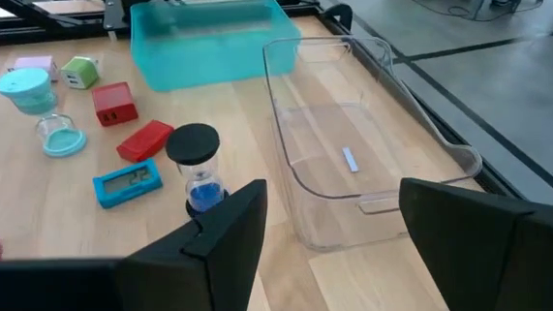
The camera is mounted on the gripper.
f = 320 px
Question: If an object at the centre and the blue clock were listed from left to right, would the blue clock be listed after or before the centre object?
Answer: Before

Question: Rotate the picture 90 degrees anticlockwise: which edge, bottom or top, is the blue clock now closer to?
Answer: Bottom

Question: If you slide a sheet of paper up over the printed photo from its bottom edge, which of the blue clock or the red block seen at 113,104 gets hidden first?
Answer: The blue clock

Question: Which answer, left or right, is the mistaken side of the gripper where the red block seen at 113,104 sits in the camera view?
Answer: Right

